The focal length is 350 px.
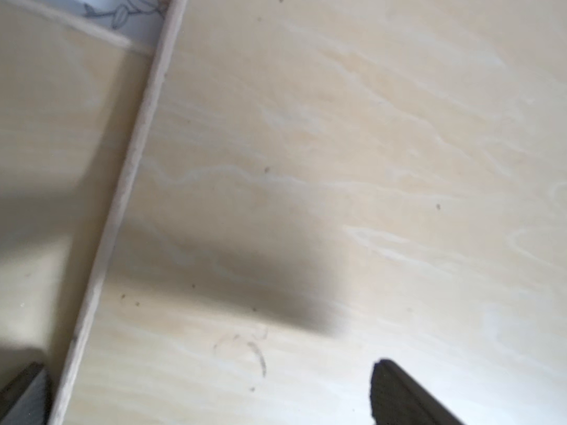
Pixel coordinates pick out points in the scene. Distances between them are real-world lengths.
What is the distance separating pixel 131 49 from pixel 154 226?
44mm

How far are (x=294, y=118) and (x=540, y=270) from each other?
0.418 ft

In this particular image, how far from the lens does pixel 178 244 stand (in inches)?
3.90

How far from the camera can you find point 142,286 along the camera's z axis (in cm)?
9.6

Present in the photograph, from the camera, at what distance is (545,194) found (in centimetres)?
16.7

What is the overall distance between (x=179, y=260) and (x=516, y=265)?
13.5 cm

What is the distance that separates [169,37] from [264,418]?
12.2 cm

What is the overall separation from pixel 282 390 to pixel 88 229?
3.42 inches

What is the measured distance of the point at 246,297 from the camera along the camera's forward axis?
0.381 feet

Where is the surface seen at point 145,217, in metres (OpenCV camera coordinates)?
(-0.038, 0.001, 0.091)

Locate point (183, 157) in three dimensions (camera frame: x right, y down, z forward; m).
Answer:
(-0.028, -0.014, 0.094)

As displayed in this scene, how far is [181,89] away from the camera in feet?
0.291

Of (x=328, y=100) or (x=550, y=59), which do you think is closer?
(x=328, y=100)

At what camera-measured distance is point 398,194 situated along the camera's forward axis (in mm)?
130

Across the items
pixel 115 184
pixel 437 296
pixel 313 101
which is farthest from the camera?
pixel 437 296

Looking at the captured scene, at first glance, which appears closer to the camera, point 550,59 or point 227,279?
point 227,279

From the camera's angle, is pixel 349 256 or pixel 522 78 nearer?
pixel 349 256

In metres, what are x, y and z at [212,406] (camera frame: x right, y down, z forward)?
(-0.025, 0.060, 0.121)

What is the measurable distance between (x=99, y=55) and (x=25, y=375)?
0.075 m

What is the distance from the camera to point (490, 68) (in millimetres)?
140

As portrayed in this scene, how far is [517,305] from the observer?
17.0 centimetres

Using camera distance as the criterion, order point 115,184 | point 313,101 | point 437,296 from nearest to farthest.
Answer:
point 115,184
point 313,101
point 437,296

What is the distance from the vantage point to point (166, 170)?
9.2cm
